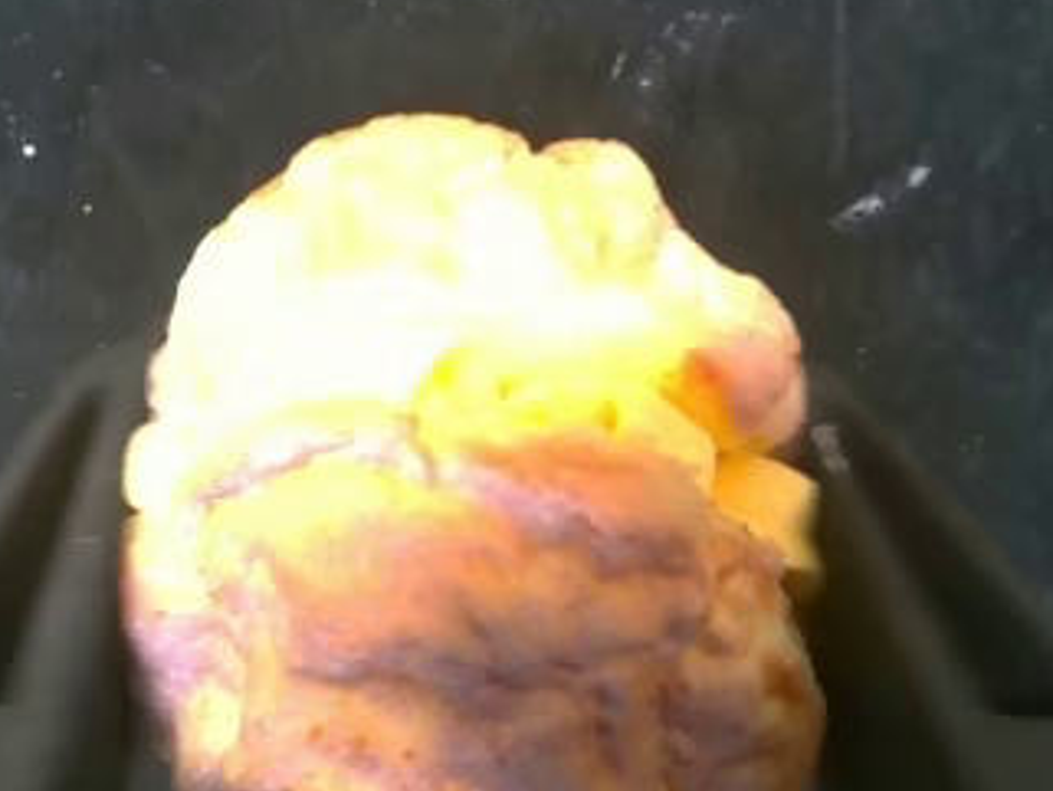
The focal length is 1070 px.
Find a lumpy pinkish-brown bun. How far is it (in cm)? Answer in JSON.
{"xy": [470, 539], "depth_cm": 7.8}
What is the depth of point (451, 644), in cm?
7.7
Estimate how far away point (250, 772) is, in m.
0.081
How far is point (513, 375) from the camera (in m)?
0.083
